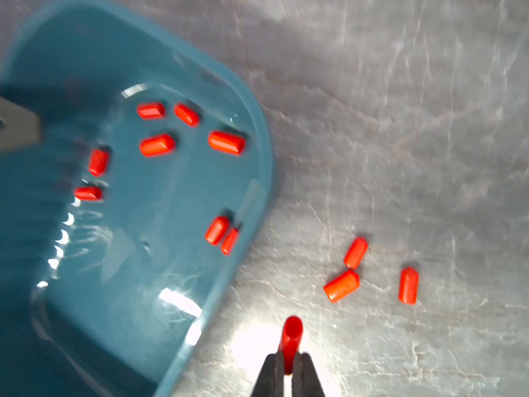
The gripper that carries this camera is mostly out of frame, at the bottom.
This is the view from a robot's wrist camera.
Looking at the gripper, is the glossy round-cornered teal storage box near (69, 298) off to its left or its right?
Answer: left
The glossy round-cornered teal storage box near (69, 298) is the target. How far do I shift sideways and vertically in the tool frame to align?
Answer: 17.3 cm to the left, then 6.2 cm down
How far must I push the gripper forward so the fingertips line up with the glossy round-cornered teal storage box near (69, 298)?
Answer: ~10.3 cm
